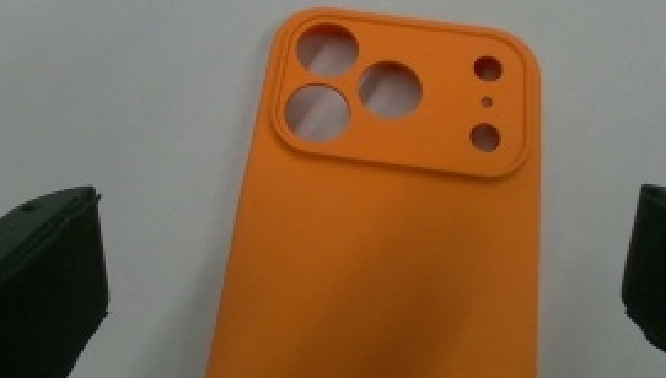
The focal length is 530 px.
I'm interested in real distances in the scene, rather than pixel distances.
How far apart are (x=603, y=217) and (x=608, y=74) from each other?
1.73 inches

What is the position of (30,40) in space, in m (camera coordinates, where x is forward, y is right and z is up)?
(0.155, -0.092, 0.045)

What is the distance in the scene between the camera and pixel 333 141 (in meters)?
0.136

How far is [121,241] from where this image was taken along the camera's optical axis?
0.138 m

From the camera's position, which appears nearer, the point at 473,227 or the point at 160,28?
the point at 473,227

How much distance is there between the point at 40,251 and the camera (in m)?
0.069

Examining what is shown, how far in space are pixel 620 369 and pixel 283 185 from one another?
94 millimetres

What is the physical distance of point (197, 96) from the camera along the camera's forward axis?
0.151m

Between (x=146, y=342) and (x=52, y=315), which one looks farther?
(x=146, y=342)

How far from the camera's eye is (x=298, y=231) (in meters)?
0.131

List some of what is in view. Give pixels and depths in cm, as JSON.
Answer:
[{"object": "case", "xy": [389, 246], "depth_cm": 13.0}]

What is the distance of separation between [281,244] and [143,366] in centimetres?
4.5

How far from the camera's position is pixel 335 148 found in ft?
0.444

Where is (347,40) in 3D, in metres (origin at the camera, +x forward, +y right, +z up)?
(0.149, 0.004, 0.042)

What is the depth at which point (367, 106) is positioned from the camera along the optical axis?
5.89 inches

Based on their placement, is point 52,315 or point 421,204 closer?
point 52,315

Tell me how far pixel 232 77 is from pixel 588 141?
0.337 ft

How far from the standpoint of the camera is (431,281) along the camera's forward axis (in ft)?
0.422
